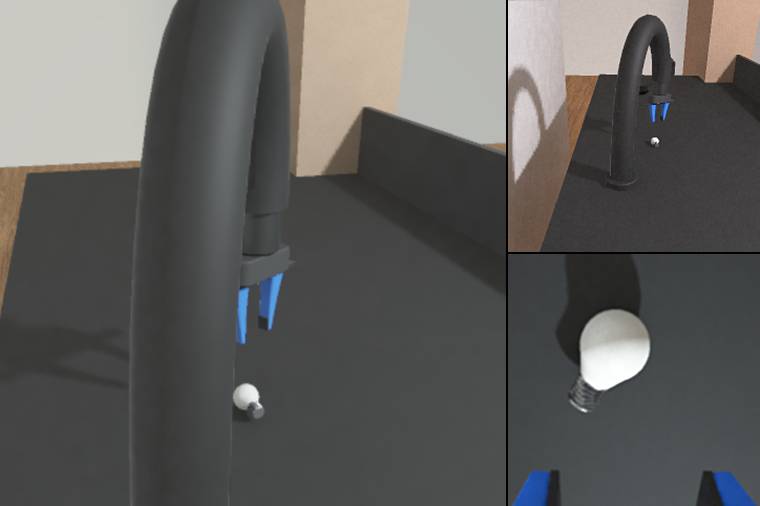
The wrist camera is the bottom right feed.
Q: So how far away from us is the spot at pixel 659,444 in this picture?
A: 21.3 cm.
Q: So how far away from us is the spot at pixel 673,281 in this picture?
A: 17.0 cm.
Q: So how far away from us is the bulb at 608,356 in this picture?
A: 15.6 cm.
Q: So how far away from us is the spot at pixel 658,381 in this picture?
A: 19.4 cm.
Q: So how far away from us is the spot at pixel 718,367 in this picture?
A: 19.0 cm.
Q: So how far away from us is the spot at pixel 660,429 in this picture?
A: 20.8 cm.
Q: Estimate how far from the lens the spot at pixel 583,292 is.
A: 17.2 cm.
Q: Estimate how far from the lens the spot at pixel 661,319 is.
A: 17.8 cm.
